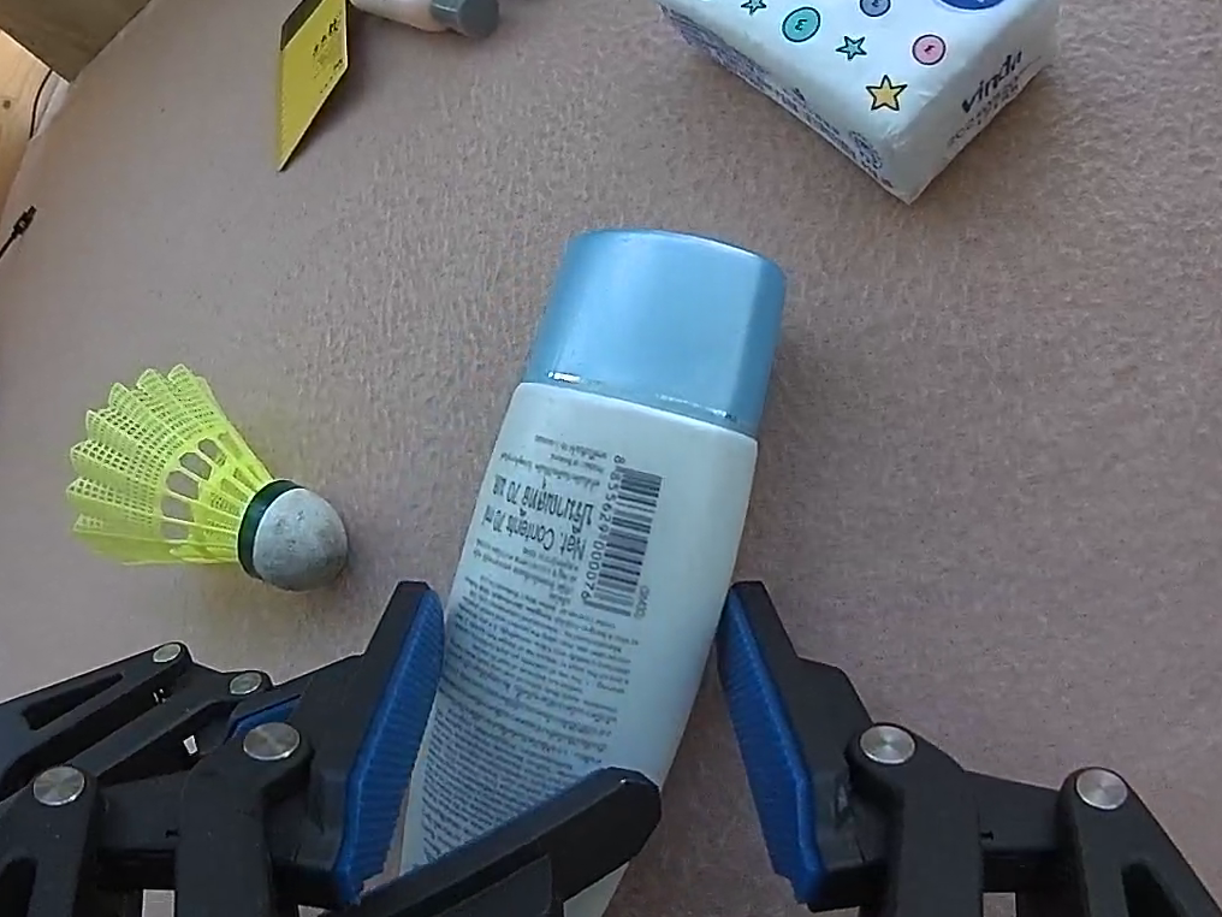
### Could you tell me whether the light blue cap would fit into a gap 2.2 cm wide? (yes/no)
No

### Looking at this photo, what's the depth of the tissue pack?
It's 11.1 cm away.

